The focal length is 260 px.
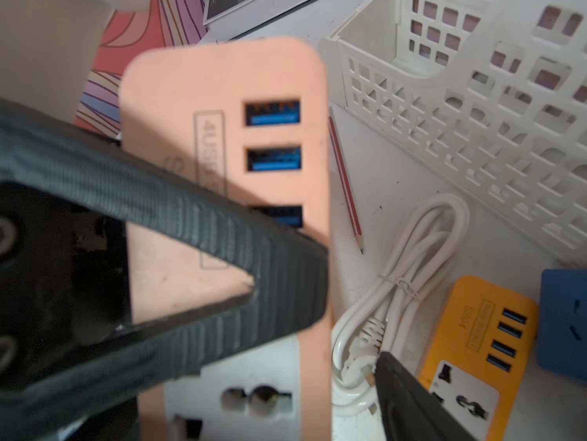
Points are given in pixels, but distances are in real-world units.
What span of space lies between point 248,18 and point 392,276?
46.0 cm

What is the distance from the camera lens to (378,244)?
10.52 inches

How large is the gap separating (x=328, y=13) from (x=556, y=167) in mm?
385

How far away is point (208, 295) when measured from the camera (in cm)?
6.4

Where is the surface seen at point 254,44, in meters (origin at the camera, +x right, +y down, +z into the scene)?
(-0.010, -0.040, 0.064)

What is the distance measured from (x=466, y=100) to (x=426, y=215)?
0.323ft

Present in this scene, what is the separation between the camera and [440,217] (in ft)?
0.838

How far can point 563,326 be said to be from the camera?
18.6 cm

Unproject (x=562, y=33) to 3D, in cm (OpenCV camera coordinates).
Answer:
(12.0, -7.9, 12.9)

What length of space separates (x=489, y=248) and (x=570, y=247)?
47 mm

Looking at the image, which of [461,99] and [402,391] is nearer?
[402,391]

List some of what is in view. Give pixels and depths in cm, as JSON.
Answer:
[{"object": "peach power strip", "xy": [224, 76], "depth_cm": 6.4}]

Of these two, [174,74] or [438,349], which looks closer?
[174,74]

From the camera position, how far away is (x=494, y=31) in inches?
5.59

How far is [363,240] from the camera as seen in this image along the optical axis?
0.273 meters

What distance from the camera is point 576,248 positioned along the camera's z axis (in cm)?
19.7

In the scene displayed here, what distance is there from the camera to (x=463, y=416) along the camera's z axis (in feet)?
0.616

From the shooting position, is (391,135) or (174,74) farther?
(391,135)
